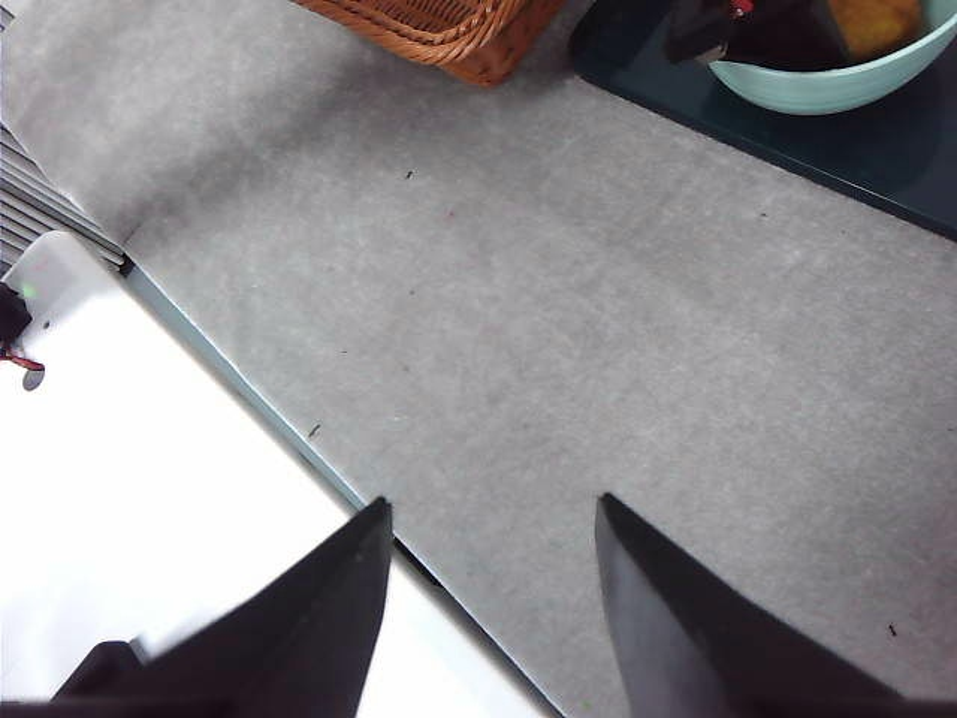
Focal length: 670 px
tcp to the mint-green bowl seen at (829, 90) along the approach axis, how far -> The mint-green bowl seen at (829, 90) is 187 mm ahead.
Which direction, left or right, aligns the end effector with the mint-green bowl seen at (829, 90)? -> It's right for the mint-green bowl seen at (829, 90).
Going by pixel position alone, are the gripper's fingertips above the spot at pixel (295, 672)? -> Yes.
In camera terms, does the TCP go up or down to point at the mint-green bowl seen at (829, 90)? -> Up, toward the mint-green bowl seen at (829, 90).
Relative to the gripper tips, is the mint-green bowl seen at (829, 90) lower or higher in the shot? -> The mint-green bowl seen at (829, 90) is higher in the shot.
